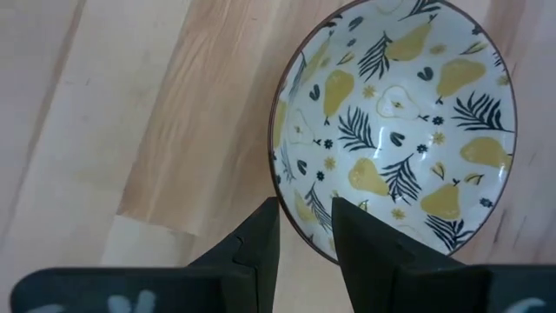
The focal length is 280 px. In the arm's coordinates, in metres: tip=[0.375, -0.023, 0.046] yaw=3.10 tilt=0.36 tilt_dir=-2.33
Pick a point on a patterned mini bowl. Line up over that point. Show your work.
Patterned mini bowl: at (400, 130)
Going straight down, the gripper lands at: (274, 181)
Offset right in the picture ~ 0.066 m
Offset up in the picture ~ 0.030 m
Picture right, in the arm's axes = (cos(yaw), sin(yaw)) = (cos(3.10), sin(3.10)) = (-0.999, 0.042)
Picture up, in the arm's axes = (-sin(yaw), cos(yaw)) = (-0.042, -0.999)
Move = offset right * picture right + offset up * picture up = 0.066 * (-0.999, 0.042) + 0.030 * (-0.042, -0.999) = (-0.067, -0.027) m
Goal = tip + move = (0.375, -0.023) + (-0.067, -0.027) = (0.308, -0.050) m
Length of the move = sqrt((-0.067)**2 + (-0.027)**2) = 0.072 m
Lined up to begin with (within 0.02 m)? 0.072 >= 0.02, so no
